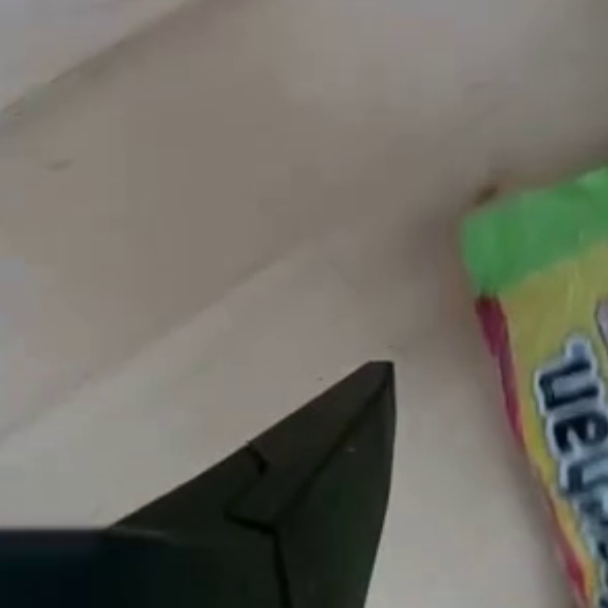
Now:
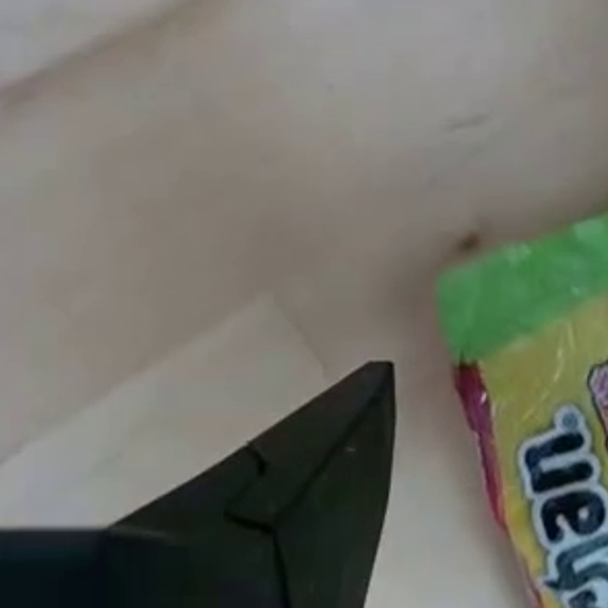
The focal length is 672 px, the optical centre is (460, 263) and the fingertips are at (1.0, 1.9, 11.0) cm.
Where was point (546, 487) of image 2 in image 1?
[558, 404]
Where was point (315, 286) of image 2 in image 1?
[351, 231]
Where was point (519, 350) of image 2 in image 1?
[534, 285]
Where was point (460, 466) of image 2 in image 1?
[479, 391]
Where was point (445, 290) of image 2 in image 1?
[466, 235]
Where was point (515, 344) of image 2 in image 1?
[530, 280]
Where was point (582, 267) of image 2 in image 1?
[589, 214]
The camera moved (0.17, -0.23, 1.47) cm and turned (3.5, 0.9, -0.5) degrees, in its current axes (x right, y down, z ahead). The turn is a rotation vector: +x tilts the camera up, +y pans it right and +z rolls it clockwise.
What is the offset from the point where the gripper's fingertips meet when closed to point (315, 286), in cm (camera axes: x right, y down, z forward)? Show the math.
Match in image 1: (351, 231)
Lens distortion: small
Corrected for the turn = (351, 231) rotated by (-3.5, -0.9, 0.5) degrees = (340, 271)
Disparity in x = 340 - 315 = 25 px
Pixels from centre = 340 - 460 = -120 px
Depth = (focal length * move right - pixels from centre * move ahead) / disparity = (672 * 0.17 - (-120) * 1.47) / 25 = (114.24 - (-176.4)) / 25 = 290.64 / 25 = 11.6 cm
Right of the camera = (x - centre x) * depth / focal length = (315 - 460) * 11.6 / 672 = -2.5 cm
Down from the camera = (y - centre y) * depth / focal length = (286 - 263) * 11.6 / 672 = 0.4 cm
From the fingertips = (right, down, depth) - fingertips = (-2.5, 0.4, 11.6) - (1.0, 1.9, 11.0) = (-3.5, -1.5, 0.6) cm
Is that point where the fingertips would close? maybe
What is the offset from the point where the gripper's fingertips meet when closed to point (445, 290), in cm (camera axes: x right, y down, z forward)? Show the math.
Match in image 1: (466, 235)
Lens distortion: small
Corrected for the turn = (466, 235) rotated by (-3.5, -0.9, 0.5) degrees = (456, 276)
Disparity in y = 276 - 290 = -14 px
Pixels from centre = 276 - 263 = 13 px
Depth = (focal length * move down - pixels from centre * move ahead) / disparity = (672 * (-0.23) - 13 * 1.47) / (-14) = (-154.56 - 19.11) / (-14) = -173.67 / (-14) = 12.4 cm
Right of the camera = (x - centre x) * depth / focal length = (445 - 460) * 12.4 / 672 = -0.3 cm
Down from the camera = (y - centre y) * depth / focal length = (290 - 263) * 12.4 / 672 = 0.5 cm
From the fingertips = (right, down, depth) - fingertips = (-0.3, 0.5, 12.4) - (1.0, 1.9, 11.0) = (-1.3, -1.4, 1.4) cm
Is that point where the fingertips would close? no
